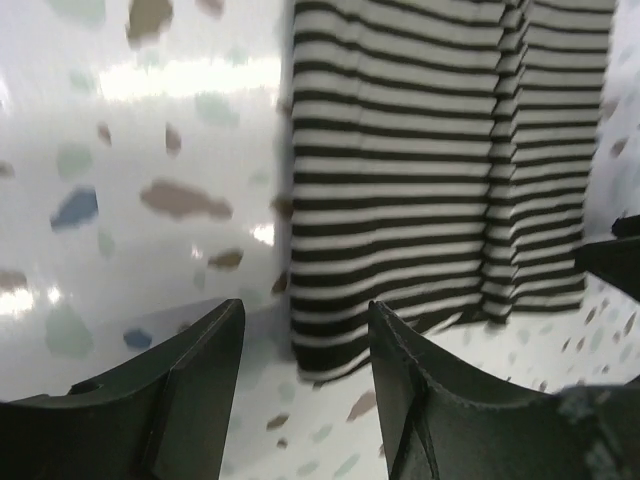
the point at [508, 60] depth estimate (cm):
19
more remote of the point at [533, 228] and the point at [388, 129]:
point at [533, 228]
larger camera distance the point at [270, 268] or the point at [320, 432]:
point at [320, 432]
the point at [165, 277] camera range (cm):
14
measured depth of the point at [211, 128] (cm):
14
distance between the point at [165, 277] and the point at [508, 60] (cm):
19
